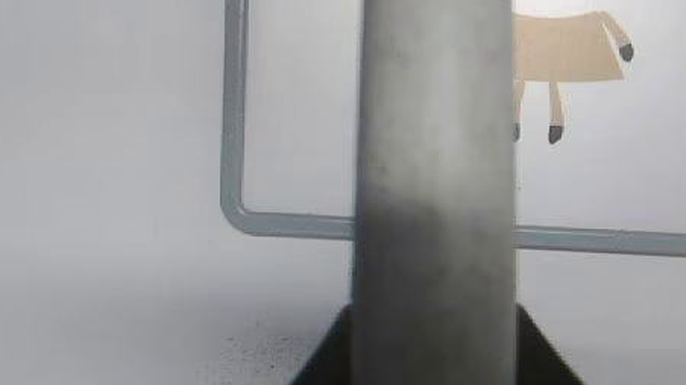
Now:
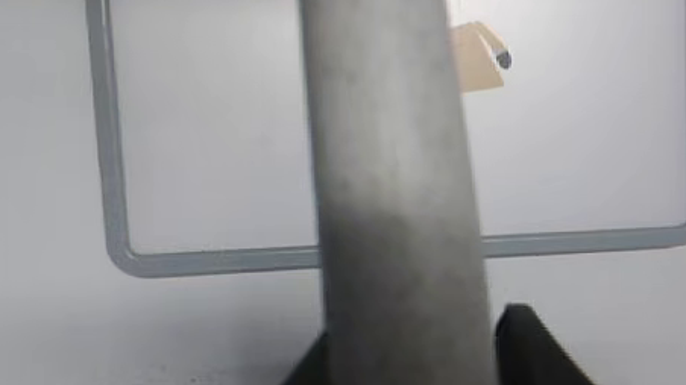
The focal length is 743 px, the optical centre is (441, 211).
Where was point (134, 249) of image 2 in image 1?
[245, 205]
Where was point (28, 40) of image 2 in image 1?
out of view
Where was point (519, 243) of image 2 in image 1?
[621, 239]
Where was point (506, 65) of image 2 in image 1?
[628, 58]
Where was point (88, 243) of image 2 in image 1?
[203, 195]
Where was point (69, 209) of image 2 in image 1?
[188, 161]
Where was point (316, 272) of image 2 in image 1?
hidden
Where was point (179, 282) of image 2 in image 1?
[283, 242]
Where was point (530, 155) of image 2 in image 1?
[642, 151]
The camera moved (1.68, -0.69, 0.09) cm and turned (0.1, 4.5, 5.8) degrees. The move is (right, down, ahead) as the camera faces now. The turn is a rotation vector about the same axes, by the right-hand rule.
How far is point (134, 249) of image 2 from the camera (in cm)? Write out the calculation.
Match in image 1: (245, 205)
Lens distortion: small
Corrected for the turn = (245, 205) rotated by (-0.1, -4.5, -5.8) degrees = (182, 229)
Disparity in x = 182 - 134 = 48 px
Pixels from centre = 182 - 441 = -259 px
Depth = (focal length × move right - pixels from centre × move ahead) / disparity = (743 × 1.68 - (-259) × 0.09) / 48 = (1248.24 - (-23.31)) / 48 = 1271.55 / 48 = 26.5 cm
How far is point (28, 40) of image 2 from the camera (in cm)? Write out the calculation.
Match in image 1: out of view, so can't triangulate
Estimated depth ≈ 26.5 cm
